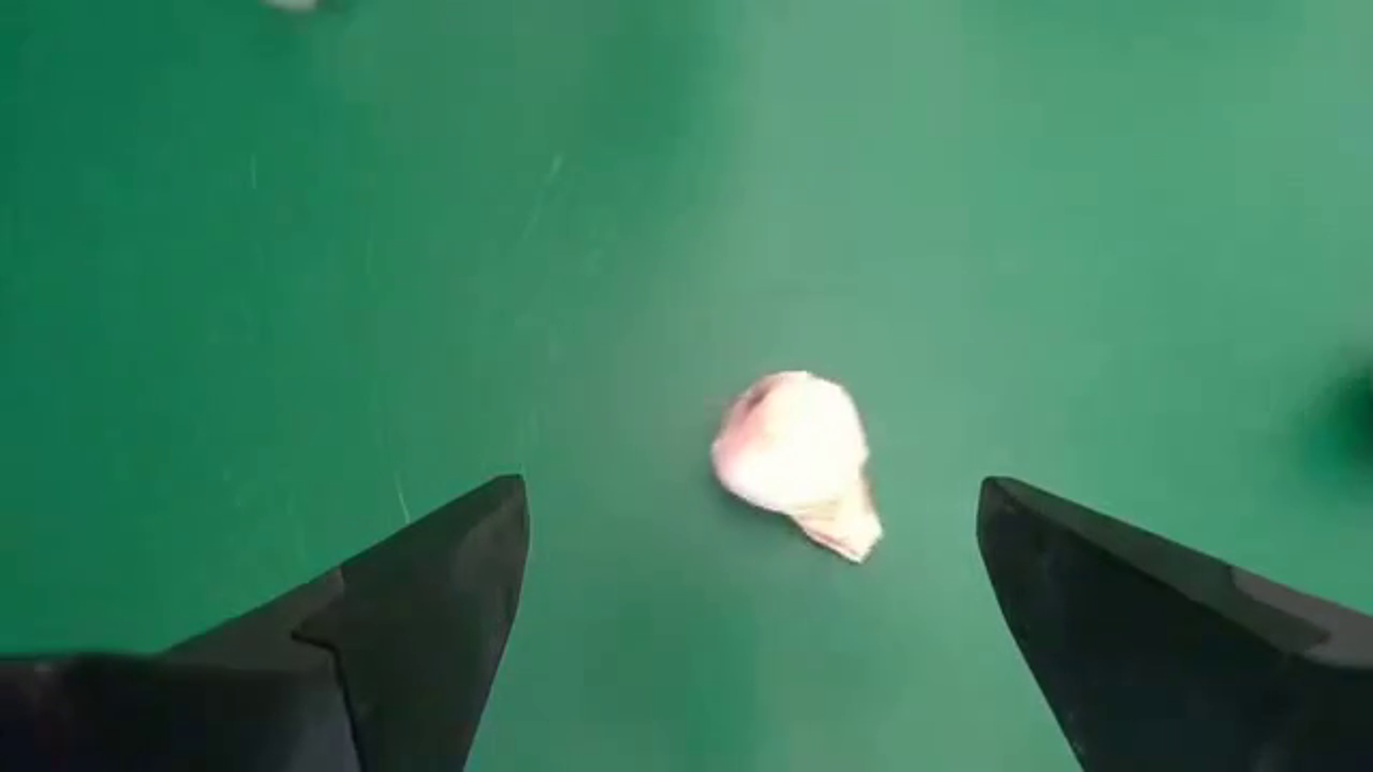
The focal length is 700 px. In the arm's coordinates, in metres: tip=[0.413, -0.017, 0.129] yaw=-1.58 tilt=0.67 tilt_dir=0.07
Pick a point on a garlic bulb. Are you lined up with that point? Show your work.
Garlic bulb: pixel (788, 451)
Where the gripper would land if lowered straight down: (743, 560)
Error right in the image ≈ 0.013 m
Error up in the image ≈ 0.027 m
Image right, in the arm's axes = (cos(yaw), sin(yaw)) = (cos(-1.58), sin(-1.58)) = (-0.009, -1.000)
Image up, in the arm's axes = (-sin(yaw), cos(yaw)) = (1.000, -0.009)
Move = error right * image right + error up * image up = 0.013 * (-0.009, -1.000) + 0.027 * (1.000, -0.009) = (0.027, -0.013) m
New position = tip + move = (0.413, -0.017) + (0.027, -0.013) = (0.440, -0.030) m
Length of the move = sqrt(0.027^2 + (-0.013)^2) = 0.030 m
Lined up (within 0.02 m)? 0.030 >= 0.02, so no
